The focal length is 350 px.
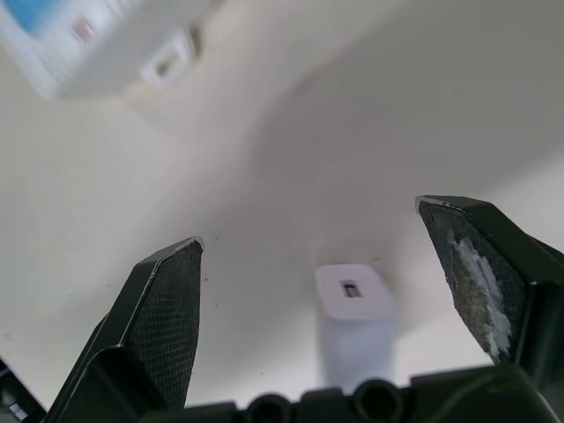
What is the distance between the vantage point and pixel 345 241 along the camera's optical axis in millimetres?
134

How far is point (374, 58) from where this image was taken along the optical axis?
0.374 feet

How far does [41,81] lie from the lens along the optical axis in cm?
10.2

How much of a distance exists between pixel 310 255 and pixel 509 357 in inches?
3.15

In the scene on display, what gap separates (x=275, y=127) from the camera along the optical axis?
0.12 meters

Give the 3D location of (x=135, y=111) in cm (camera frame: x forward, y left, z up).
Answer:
(12.6, 5.2, 3.6)

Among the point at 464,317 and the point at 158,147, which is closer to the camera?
the point at 464,317

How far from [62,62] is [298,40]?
0.235 ft

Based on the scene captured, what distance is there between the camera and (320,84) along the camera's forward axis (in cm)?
11.9

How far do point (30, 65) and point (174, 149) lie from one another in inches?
1.92

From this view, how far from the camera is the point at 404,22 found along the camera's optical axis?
0.11 metres

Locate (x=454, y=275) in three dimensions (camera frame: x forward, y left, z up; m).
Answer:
(0.085, -0.043, -0.016)

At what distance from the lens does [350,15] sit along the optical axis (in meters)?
0.11

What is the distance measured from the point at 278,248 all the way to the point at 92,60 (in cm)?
8.9

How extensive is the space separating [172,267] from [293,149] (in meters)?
0.07

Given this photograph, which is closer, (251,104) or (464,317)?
(464,317)

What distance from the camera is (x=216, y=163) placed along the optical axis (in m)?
0.13

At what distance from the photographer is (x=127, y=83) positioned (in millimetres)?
123

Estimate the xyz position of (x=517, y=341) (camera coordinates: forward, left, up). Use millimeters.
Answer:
(63, -44, -24)

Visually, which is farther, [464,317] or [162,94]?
[162,94]
